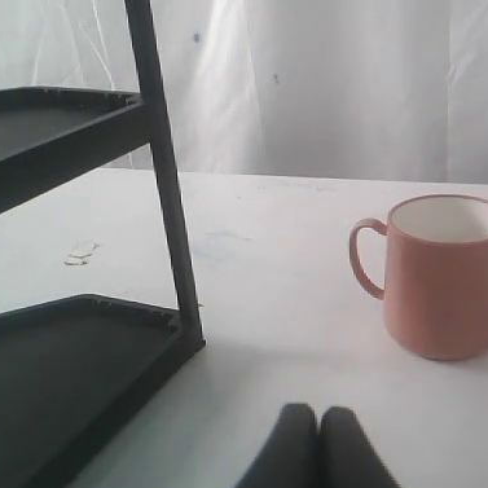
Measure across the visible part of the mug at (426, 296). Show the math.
Real span ~ 11.7 cm
Edge pixels: (422, 357), (434, 195)
Apparent span = sqrt((434 - 422)**2 + (357 - 195)**2) = 162 px
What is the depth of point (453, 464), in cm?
35.2
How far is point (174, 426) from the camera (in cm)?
39.0
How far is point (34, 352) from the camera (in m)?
0.443
